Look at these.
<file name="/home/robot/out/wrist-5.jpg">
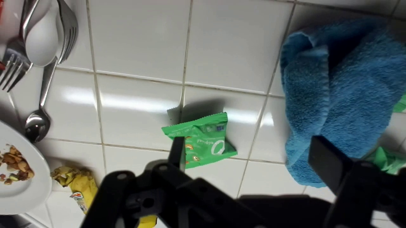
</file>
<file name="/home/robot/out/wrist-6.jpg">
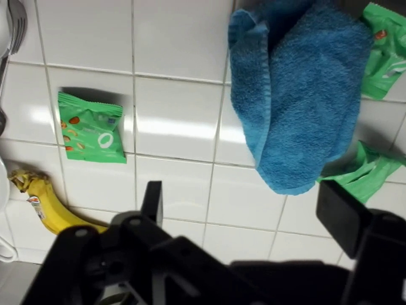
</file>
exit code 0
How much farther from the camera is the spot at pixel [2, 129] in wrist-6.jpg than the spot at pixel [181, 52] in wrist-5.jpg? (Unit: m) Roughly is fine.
0.13
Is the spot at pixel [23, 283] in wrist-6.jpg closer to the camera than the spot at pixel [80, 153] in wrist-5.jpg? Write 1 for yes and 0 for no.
0
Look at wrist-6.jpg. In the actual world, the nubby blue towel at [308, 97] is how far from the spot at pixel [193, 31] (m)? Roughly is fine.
0.14
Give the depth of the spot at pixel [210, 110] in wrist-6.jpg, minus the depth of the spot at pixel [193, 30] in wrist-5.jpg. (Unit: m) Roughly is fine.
0.13
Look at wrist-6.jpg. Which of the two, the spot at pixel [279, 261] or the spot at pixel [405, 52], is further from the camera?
spot at pixel [279, 261]
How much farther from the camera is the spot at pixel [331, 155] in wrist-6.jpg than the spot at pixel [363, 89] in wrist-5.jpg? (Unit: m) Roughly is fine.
0.13
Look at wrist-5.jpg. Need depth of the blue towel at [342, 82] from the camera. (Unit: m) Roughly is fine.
0.24
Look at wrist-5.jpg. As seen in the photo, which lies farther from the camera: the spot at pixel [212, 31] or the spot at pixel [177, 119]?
spot at pixel [177, 119]
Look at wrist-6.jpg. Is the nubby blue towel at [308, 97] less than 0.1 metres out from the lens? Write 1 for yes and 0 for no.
0
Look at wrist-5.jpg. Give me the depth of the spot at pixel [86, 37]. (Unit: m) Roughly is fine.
0.27
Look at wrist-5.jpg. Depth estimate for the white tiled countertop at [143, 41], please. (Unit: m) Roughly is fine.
0.27
